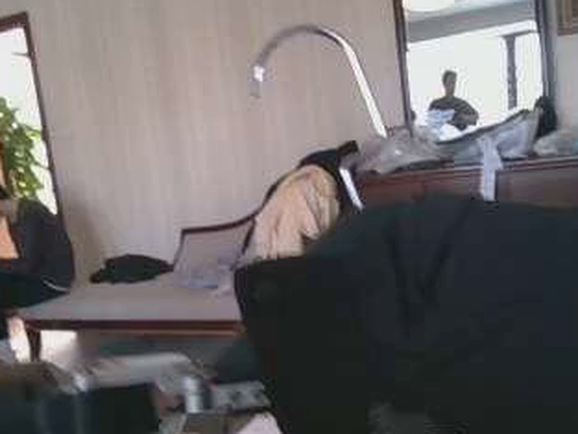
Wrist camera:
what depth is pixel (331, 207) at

about 3.24 m

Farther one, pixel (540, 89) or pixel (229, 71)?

pixel (229, 71)

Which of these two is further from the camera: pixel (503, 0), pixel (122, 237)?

pixel (122, 237)

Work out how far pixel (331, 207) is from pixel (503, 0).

about 1.28 m

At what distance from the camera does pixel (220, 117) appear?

about 4.23 m

